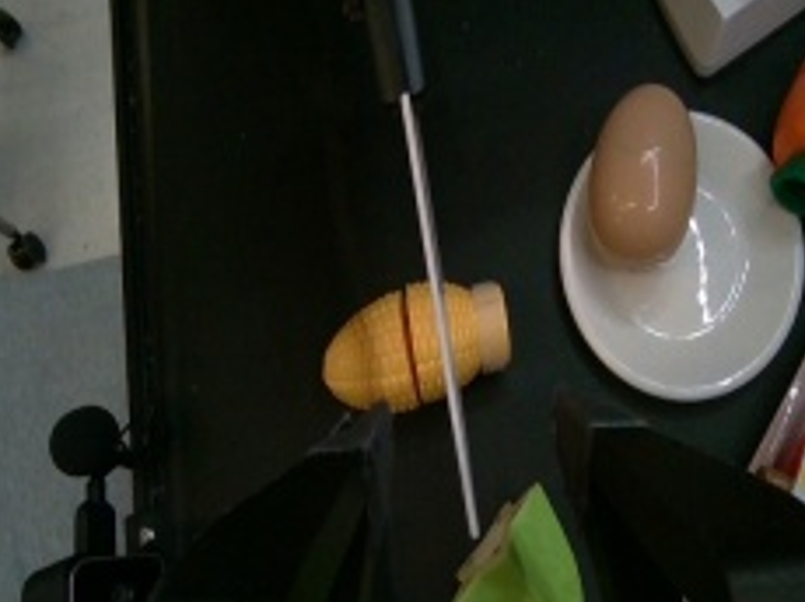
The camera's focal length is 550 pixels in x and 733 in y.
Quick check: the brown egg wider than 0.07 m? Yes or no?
No

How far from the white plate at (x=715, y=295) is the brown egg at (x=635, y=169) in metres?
Roughly 0.059 m in a straight line.

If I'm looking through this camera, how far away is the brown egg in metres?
The brown egg sits about 0.216 m away.

